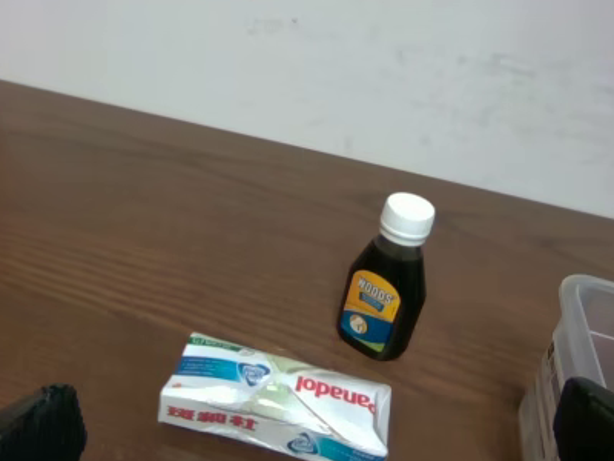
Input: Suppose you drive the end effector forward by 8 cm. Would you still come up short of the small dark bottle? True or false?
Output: True.
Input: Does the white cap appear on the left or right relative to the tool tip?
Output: Right.
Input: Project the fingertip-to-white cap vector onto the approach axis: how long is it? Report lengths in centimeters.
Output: 19.2 cm.
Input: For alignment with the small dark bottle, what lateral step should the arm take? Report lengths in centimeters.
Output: 4.8 cm to the right.
